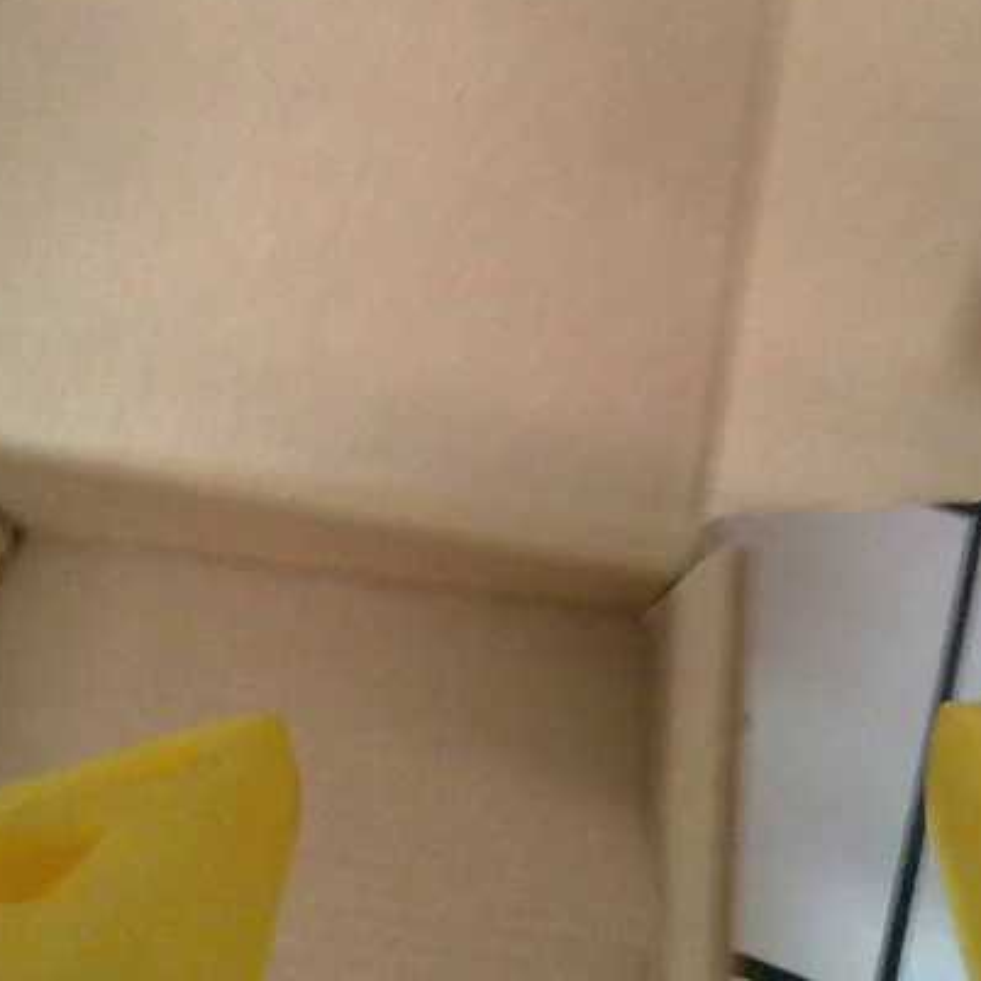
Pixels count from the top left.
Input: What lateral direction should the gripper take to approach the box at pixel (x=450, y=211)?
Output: Left.
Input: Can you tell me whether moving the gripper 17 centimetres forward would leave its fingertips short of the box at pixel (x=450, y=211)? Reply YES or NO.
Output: NO.
